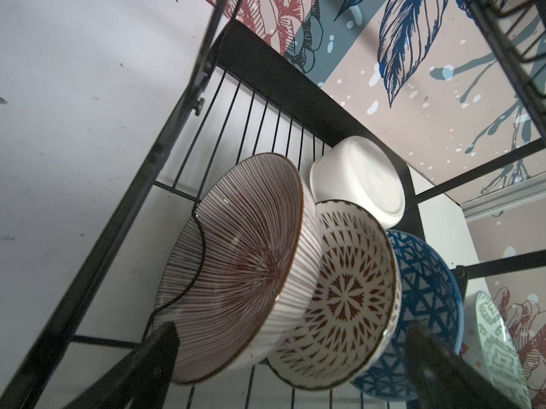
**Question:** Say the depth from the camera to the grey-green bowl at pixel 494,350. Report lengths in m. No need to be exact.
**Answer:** I'd estimate 0.25 metres.

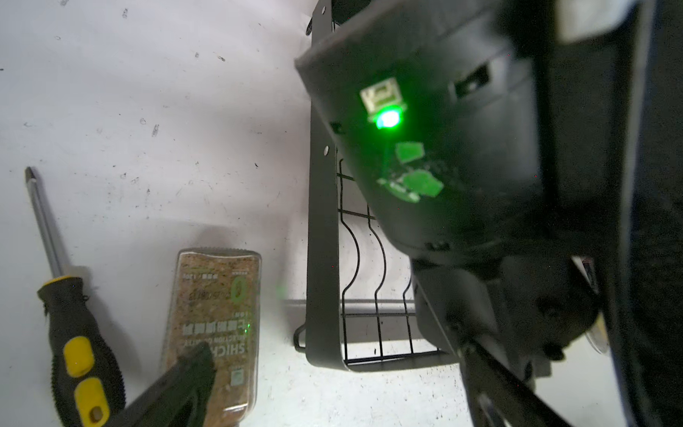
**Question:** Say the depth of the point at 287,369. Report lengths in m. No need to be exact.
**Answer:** I'd estimate 0.20 metres.

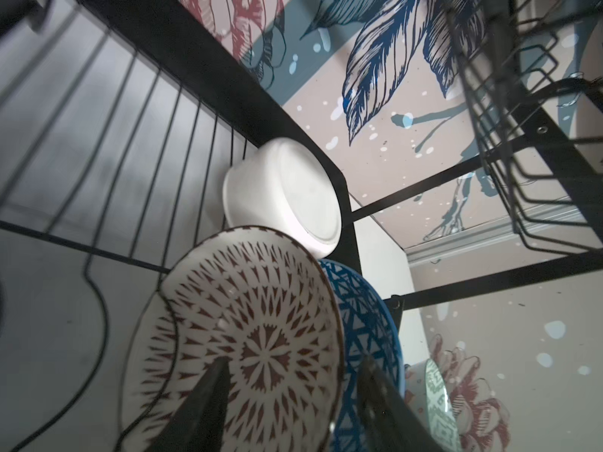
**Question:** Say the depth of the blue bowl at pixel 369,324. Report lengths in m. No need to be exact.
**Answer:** I'd estimate 0.15 metres.

